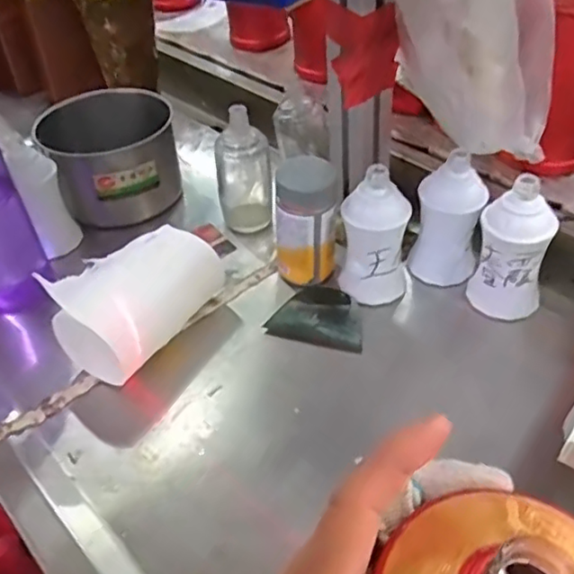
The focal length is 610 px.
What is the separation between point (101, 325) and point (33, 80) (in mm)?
581

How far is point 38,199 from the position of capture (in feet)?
1.88

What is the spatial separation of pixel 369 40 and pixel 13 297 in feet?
1.28

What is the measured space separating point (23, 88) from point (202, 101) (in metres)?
0.26

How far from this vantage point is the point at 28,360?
0.58 m

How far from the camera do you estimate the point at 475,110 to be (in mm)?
432

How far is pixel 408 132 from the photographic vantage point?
26.96 inches

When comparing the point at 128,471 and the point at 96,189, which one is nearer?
the point at 128,471

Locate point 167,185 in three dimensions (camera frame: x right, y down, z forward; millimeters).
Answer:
(-125, -106, 644)

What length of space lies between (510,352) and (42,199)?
1.481 ft

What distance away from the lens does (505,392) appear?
0.54m

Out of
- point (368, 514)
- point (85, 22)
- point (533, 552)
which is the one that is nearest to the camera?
point (533, 552)

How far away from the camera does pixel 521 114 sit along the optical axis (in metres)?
0.40

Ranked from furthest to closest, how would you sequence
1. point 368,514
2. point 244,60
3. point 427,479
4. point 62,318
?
point 244,60 → point 62,318 → point 427,479 → point 368,514

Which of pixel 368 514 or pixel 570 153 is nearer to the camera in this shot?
pixel 368 514

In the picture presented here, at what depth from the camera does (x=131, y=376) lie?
48.0 centimetres

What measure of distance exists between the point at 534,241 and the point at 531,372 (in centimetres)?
13.4

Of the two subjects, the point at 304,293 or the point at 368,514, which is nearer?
the point at 368,514

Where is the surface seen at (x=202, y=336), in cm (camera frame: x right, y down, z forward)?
(-7.2, 4.2, 52.5)

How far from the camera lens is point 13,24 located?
0.82 m

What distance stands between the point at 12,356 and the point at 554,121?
552mm

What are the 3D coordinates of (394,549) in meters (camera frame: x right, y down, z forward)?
(0.037, 0.091, 0.214)

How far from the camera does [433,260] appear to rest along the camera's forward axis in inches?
21.34
